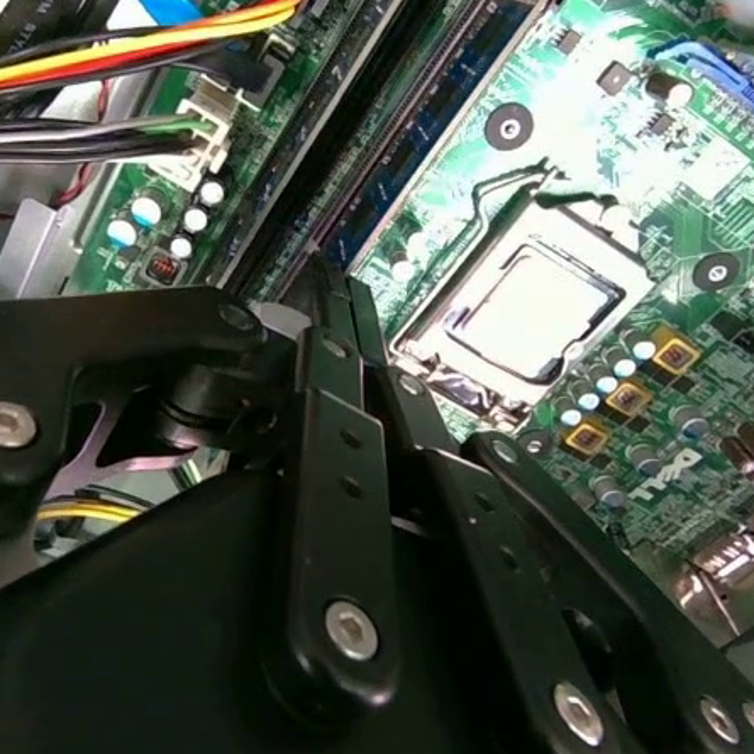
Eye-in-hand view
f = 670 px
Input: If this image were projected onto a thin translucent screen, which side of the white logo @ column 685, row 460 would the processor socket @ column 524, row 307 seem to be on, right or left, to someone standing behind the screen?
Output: right
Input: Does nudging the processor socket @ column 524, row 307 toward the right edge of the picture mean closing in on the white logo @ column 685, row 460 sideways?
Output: yes
